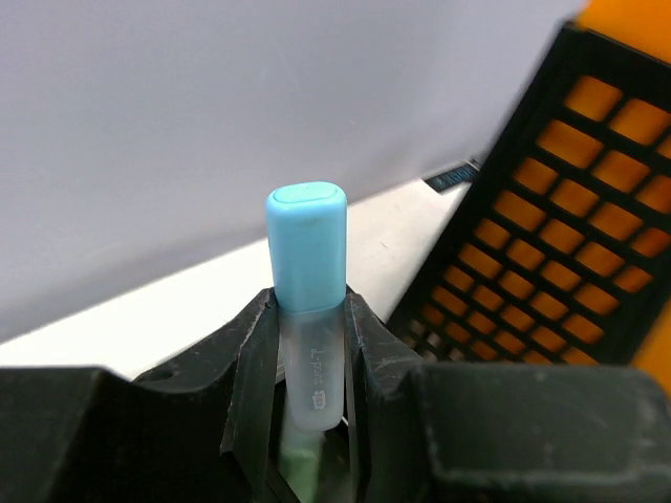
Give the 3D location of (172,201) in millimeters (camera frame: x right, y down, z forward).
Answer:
(-125, -43, 331)

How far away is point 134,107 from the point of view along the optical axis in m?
0.257

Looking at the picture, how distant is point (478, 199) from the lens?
0.221 meters

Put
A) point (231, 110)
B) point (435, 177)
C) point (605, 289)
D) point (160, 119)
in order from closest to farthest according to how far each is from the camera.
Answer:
point (605, 289) → point (160, 119) → point (231, 110) → point (435, 177)

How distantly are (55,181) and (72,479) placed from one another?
274mm

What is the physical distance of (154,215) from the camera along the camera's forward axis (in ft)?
1.077

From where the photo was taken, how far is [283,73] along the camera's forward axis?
316mm

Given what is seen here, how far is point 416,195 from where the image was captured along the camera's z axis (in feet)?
1.768

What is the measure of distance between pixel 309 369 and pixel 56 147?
207 mm

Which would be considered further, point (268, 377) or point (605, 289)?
point (605, 289)

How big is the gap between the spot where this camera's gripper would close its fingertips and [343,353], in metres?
0.024

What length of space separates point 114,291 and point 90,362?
7.2 cm

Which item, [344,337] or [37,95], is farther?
[37,95]

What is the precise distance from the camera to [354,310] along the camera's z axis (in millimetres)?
120

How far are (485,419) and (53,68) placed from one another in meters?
0.264

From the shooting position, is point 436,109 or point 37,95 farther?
point 436,109

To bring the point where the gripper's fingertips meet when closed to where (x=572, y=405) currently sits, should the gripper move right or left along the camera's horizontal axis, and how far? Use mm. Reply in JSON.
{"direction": "right", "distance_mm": 25}

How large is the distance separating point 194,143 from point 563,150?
24.2cm

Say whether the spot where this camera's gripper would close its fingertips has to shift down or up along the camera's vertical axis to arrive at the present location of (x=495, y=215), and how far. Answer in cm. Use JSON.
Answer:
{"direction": "up", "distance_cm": 3.8}

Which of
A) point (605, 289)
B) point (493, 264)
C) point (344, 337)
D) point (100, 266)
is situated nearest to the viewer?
point (344, 337)

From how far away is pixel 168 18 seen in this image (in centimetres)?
23.3

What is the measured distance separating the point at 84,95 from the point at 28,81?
0.089ft

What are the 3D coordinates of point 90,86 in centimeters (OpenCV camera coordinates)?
(-13.5, -9.6, 23.1)

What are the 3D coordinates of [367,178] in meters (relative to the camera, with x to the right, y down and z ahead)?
(0.048, -0.093, 0.499)

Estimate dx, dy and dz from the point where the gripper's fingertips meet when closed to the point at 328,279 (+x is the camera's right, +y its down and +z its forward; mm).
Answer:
(6, -9, -15)

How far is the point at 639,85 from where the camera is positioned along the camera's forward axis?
6.26 inches

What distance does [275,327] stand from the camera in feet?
0.412
